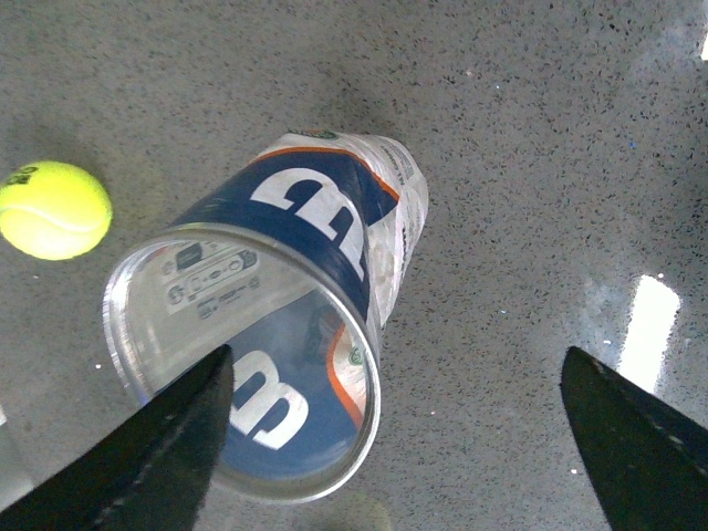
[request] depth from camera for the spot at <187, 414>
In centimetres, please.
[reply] Maybe 8 cm.
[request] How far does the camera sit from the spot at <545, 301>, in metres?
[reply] Around 0.30 m.
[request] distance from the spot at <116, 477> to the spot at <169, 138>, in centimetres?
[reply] That's roughly 29 cm.
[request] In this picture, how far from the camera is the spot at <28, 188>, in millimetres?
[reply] It's about 283 mm away.
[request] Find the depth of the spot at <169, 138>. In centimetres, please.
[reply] Maybe 31 cm.
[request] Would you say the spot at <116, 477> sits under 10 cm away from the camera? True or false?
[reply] True
